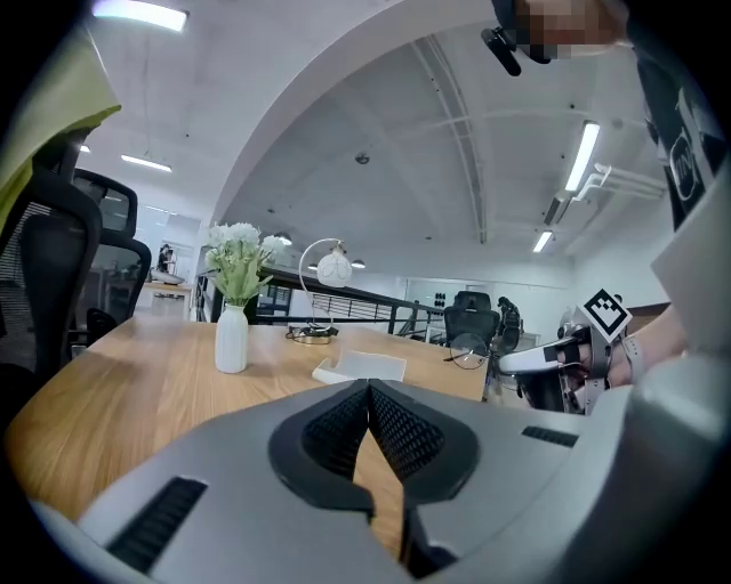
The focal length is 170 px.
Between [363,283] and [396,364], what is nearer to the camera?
[396,364]

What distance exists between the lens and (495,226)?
406.6 centimetres

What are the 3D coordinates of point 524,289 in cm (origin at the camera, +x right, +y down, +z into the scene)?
(512.5, -9.9, 434.4)

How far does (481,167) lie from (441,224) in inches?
86.52

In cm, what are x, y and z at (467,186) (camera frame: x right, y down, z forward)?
(211.9, -218.5, 290.7)

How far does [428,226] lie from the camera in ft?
15.40

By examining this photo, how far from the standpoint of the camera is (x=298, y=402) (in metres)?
0.07

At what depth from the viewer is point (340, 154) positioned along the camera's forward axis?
2.54 metres

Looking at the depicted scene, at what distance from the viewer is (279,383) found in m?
0.27

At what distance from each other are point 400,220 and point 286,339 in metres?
4.71

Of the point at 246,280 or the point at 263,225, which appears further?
the point at 263,225

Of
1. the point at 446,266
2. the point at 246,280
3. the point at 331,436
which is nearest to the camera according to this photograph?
the point at 331,436

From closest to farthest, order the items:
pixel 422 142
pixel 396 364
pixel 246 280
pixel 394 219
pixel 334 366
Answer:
pixel 246 280 → pixel 396 364 → pixel 334 366 → pixel 422 142 → pixel 394 219

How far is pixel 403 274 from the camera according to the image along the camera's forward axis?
19.677 ft

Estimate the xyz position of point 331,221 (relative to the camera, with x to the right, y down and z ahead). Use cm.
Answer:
(-97.9, -210.0, 485.8)

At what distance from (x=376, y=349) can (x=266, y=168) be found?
4.00 meters

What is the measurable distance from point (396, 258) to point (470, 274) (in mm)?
2599

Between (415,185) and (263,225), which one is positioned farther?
(263,225)

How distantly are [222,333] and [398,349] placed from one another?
610 millimetres

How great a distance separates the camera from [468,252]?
5.26 meters

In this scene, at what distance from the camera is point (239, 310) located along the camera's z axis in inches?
10.99

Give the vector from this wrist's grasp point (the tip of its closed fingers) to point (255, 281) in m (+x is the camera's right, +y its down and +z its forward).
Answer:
(-0.207, -0.074, 0.173)

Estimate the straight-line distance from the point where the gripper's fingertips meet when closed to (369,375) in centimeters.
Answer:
28.3

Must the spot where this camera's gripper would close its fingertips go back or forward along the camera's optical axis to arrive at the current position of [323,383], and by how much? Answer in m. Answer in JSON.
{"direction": "forward", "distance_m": 0.198}

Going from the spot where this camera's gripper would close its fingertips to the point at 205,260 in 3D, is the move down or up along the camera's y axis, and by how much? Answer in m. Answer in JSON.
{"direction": "up", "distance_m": 0.118}

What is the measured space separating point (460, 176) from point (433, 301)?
434.9 centimetres

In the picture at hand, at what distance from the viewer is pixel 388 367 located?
1.166ft
